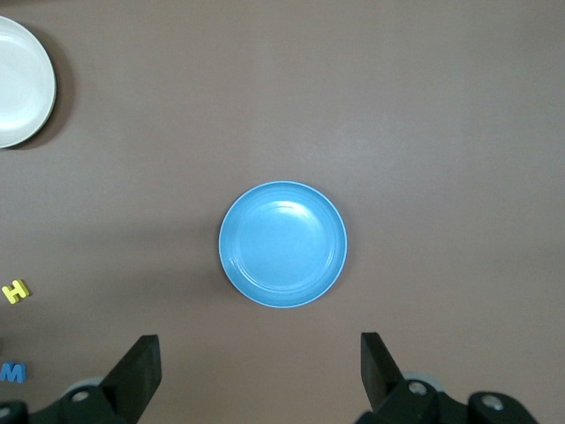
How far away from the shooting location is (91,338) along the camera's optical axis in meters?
0.57

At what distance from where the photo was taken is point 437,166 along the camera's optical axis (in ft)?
1.76

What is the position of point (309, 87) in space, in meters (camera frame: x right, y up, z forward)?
(0.039, 0.198, 0.532)

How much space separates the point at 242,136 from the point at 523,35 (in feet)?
1.51

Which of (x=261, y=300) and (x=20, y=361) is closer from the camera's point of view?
(x=261, y=300)

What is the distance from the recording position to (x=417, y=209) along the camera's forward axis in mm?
543

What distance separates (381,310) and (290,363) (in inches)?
6.84

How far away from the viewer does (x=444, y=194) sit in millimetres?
540

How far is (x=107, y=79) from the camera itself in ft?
1.75

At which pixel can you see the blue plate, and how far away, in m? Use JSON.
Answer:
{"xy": [282, 244], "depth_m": 0.542}

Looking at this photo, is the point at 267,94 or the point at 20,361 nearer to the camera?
the point at 267,94

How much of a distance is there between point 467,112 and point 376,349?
51.7cm

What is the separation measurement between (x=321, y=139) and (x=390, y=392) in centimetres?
46.3

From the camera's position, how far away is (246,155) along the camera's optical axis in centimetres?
54.1

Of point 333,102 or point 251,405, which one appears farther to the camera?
point 251,405

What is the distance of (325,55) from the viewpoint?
52.8cm

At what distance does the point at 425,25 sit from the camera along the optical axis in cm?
52.2

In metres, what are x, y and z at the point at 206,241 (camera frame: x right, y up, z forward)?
(-0.126, -0.045, 0.551)
